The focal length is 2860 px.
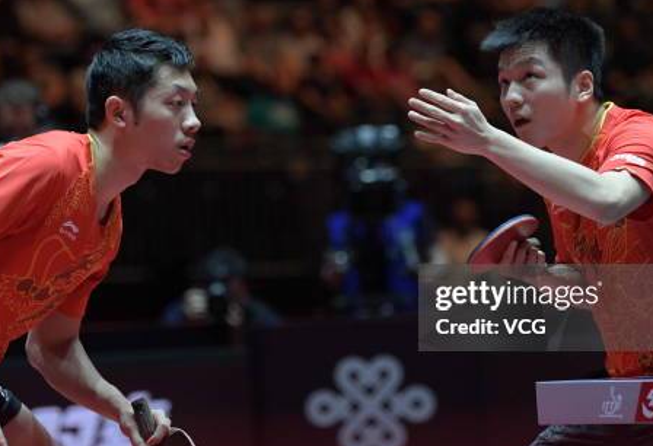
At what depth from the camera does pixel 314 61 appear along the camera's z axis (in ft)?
67.9

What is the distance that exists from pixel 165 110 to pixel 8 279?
70cm

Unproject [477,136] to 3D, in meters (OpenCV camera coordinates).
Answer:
(0.38, -0.22, 7.13)

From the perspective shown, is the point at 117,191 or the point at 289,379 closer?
the point at 117,191

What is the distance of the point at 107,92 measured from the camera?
8.17m

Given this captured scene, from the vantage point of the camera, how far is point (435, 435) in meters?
14.1

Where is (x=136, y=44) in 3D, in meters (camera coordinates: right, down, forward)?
(-0.55, -0.51, 8.20)

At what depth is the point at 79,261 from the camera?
8.13 meters

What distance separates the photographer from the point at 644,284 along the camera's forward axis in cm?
810

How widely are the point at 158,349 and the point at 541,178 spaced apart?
722 centimetres

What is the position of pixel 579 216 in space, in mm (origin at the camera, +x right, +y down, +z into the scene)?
(745, -19, 8403)

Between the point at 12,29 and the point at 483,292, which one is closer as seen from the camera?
the point at 483,292

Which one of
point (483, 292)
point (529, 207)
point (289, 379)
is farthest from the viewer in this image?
point (529, 207)

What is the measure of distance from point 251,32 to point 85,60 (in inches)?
111

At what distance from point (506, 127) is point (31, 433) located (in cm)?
1017

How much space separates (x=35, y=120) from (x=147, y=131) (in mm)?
4910

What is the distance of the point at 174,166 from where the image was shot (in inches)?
324

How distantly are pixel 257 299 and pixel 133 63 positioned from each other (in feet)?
30.9

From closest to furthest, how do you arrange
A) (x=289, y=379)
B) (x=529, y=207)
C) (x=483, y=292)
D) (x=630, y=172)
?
(x=630, y=172), (x=483, y=292), (x=289, y=379), (x=529, y=207)

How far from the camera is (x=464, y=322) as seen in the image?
9.09 m

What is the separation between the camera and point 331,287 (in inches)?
644

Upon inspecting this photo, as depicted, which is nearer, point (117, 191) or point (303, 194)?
point (117, 191)

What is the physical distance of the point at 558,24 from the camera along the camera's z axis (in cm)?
826
